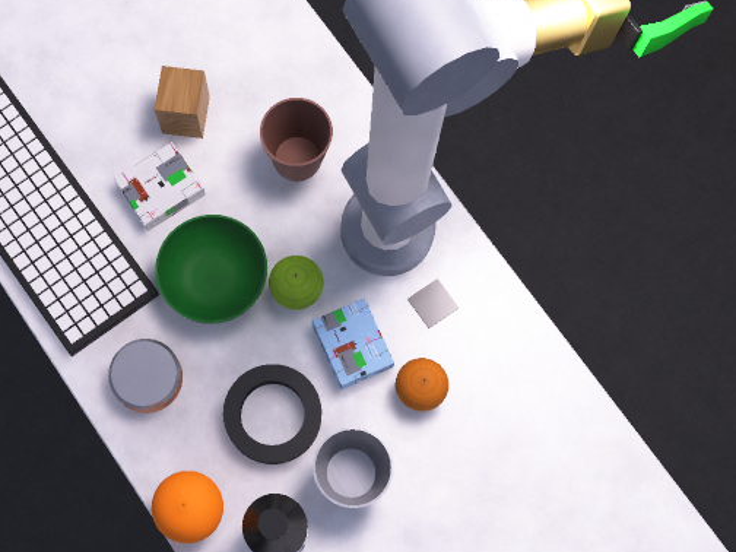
Would pixel (539,50) be farther from the viewpoint than pixel (272,336)? Reply YES or NO.
NO
Would pixel (479,5) be farther from the viewpoint than the tile at (432,303)? Reply YES or NO.
NO
Would the cup at (297,138) be farther from the viewpoint than pixel (516,240)? Reply YES or NO.
NO
Would pixel (211,120) be farther from the viewpoint than the bottle at (275,527)? Reply YES or NO.
YES
distance the bottle at (275,527) and the cup at (297,138)
(Unit: m)
About 0.53 meters apart.
In this photo, does pixel (383,364) lie less than 0.7 meters from the point the shot was taken from? Reply YES or NO.
NO
Report the point-to-point distance between the tile at (432,303) and pixel (516,240). (Unit: m)
They're about 1.02 meters apart.
